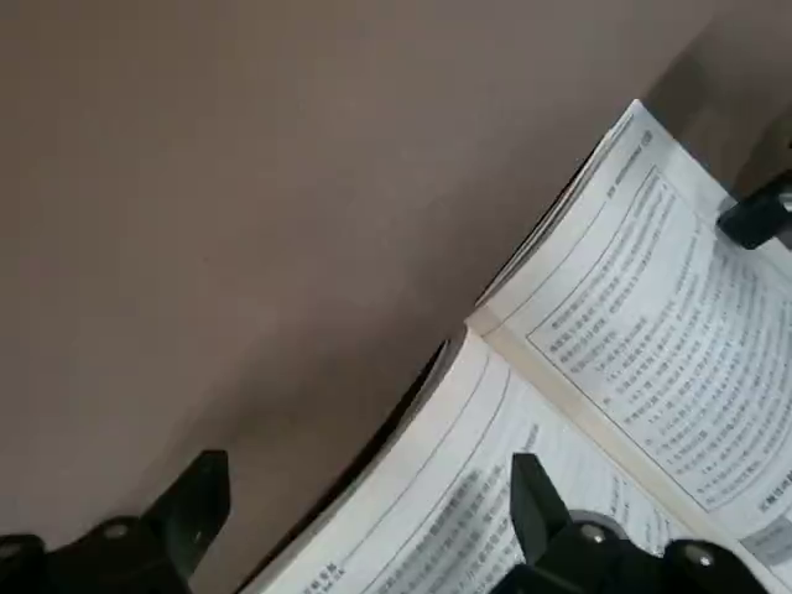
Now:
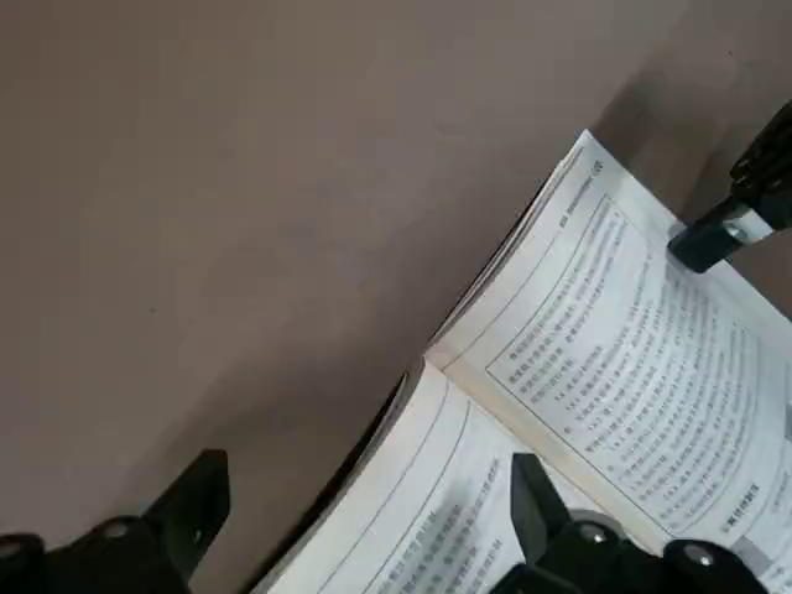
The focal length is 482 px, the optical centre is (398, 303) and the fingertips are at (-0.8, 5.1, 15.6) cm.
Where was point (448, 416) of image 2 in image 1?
[489, 382]
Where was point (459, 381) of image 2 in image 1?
[500, 349]
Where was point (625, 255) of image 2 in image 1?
[673, 228]
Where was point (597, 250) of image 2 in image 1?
[644, 222]
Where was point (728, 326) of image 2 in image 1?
[777, 304]
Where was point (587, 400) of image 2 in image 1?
[628, 372]
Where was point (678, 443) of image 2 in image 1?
[720, 419]
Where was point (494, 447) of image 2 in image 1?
[533, 416]
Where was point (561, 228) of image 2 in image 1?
[608, 197]
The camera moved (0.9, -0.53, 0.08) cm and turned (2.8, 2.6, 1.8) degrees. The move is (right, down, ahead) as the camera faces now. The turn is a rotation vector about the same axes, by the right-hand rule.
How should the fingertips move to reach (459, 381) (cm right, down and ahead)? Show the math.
In image 1: (500, 349)
Lens distortion: small
Corrected for the turn = (500, 349) rotated by (-2.8, -2.6, -1.8) degrees = (480, 370)
Shift in x = 480 - 459 = 21 px
Pixels from centre = 480 - 398 = 82 px
Depth = (focal length · move right - pixels from centre · move ahead) / shift = (482 · 0.9 - 82 · 0.08) / 21 = (433.8 - 6.56) / 21 = 427.24 / 21 = 20.3 cm
Right of the camera = (x - centre x) · depth / focal length = (459 - 398) · 20.3 / 482 = 2.6 cm
Down from the camera = (y - centre y) · depth / focal length = (381 - 303) · 20.3 / 482 = 3.3 cm
Offset = (right, down, depth) - fingertips = (2.6, 3.3, 20.3) - (-0.8, 5.1, 15.6) = (3.4, -1.8, 4.7) cm
Would the fingertips close on that exact spot? no
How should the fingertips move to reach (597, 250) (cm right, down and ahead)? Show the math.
In image 1: (644, 222)
Lens distortion: small, but the point shifts too little to triangulate reliably
Depth by eye ≈ 23.5 cm
Right of the camera = (x - centre x) · depth / focal length = (597 - 398) · 23.5 / 482 = 9.7 cm
Down from the camera = (y - centre y) · depth / focal length = (250 - 303) · 23.5 / 482 = -2.6 cm
Offset = (right, down, depth) - fingertips = (9.7, -2.6, 23.5) - (-0.8, 5.1, 15.6) = (10.5, -7.7, 7.9) cm
Would the fingertips close on that exact spot? no
